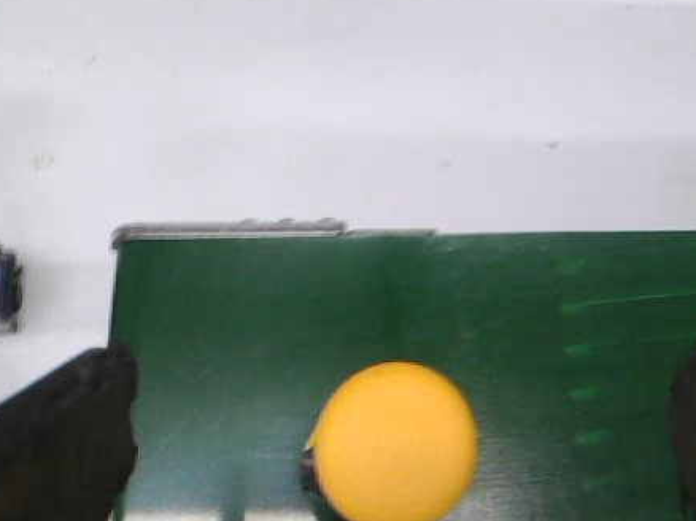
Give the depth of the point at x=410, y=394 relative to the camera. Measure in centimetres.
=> about 20 cm
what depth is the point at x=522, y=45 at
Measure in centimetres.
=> about 38 cm
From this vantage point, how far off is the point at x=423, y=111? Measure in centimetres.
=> about 37 cm
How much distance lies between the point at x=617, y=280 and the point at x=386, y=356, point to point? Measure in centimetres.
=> about 9 cm
